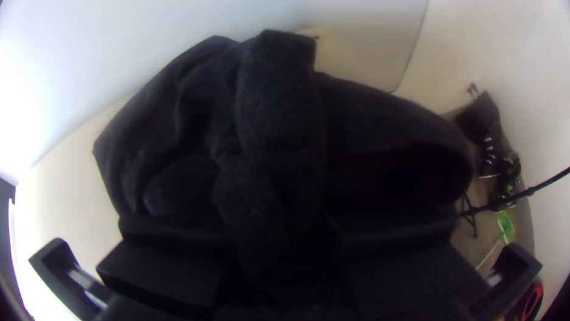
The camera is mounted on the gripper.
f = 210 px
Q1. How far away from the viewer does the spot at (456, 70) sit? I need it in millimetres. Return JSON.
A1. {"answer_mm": 510}

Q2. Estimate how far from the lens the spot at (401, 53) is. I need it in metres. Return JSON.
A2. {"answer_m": 0.41}

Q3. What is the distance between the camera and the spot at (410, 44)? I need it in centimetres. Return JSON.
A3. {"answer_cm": 38}

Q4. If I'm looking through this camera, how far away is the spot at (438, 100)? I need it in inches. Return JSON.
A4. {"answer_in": 26}

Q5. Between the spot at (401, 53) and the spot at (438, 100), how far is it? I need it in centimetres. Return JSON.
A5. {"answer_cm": 43}

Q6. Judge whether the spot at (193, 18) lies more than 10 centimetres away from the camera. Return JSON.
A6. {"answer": true}

